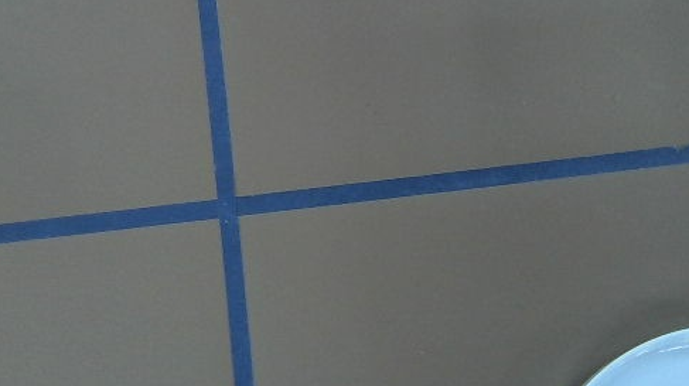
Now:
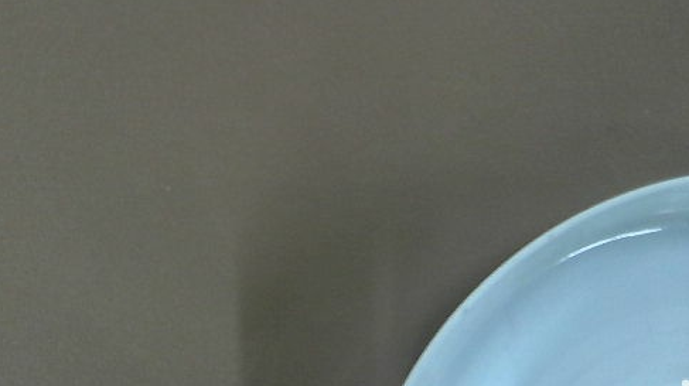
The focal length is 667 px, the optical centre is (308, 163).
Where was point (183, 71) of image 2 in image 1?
[423, 295]
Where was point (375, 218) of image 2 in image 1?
[524, 358]
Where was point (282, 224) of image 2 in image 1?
[478, 365]
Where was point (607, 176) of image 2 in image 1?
[640, 325]
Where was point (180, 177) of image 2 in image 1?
[427, 347]
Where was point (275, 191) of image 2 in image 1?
[473, 349]
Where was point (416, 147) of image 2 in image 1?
[540, 321]
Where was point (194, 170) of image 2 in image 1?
[433, 342]
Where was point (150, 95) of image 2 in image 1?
[409, 308]
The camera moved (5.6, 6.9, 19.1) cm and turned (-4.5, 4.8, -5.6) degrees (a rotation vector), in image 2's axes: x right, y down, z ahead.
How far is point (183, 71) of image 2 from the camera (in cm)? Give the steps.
In image 1: (423, 295)
Lens distortion: small
Corrected for the turn = (423, 295) rotated by (4.5, -4.8, 5.6) degrees = (355, 248)
Shift in y = 248 - 71 = 177 px
Pixels from centre = 248 - 163 = 85 px
Depth = (focal length * move down - pixels from centre * move ahead) / shift = (667 * 6.9 - 85 * 19.1) / 177 = (4602.3 - 1623.5) / 177 = 2978.8 / 177 = 16.8 cm
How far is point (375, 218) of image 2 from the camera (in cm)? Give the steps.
In image 1: (524, 358)
Lens distortion: small
Corrected for the turn = (524, 358) rotated by (4.5, -4.8, 5.6) degrees = (444, 315)
Shift in y = 315 - 218 = 97 px
Pixels from centre = 315 - 163 = 152 px
Depth = (focal length * move down - pixels from centre * move ahead) / shift = (667 * 6.9 - 152 * 19.1) / 97 = (4602.3 - 2903.2) / 97 = 1699.1 / 97 = 17.5 cm
